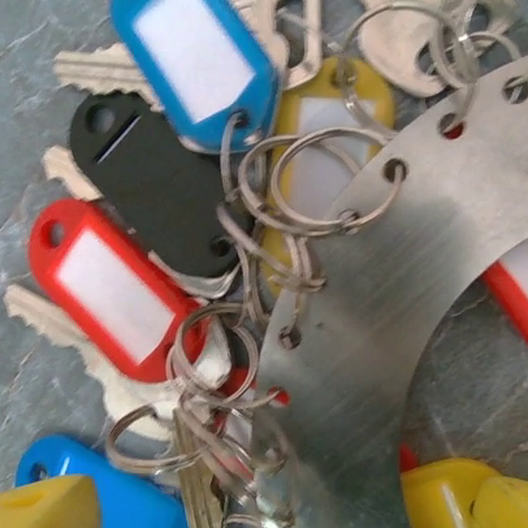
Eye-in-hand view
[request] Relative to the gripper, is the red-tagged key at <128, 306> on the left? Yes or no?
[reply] yes
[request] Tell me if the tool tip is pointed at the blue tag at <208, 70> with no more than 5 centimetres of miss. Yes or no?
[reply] no
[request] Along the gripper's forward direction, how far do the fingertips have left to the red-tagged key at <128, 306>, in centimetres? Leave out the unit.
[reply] 2.8
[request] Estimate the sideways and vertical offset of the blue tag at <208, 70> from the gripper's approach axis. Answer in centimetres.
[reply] left 1.4 and up 7.1
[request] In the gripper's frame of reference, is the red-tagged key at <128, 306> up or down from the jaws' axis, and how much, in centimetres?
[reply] up 2.6
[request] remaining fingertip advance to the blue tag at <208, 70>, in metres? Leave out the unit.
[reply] 0.035
